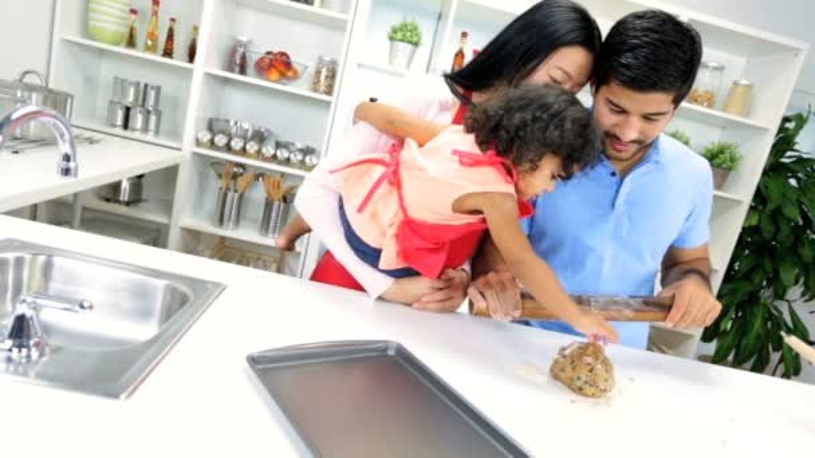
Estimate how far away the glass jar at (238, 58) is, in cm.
276.2
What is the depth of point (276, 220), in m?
2.861
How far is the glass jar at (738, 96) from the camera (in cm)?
285.2
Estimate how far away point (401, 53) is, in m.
2.697
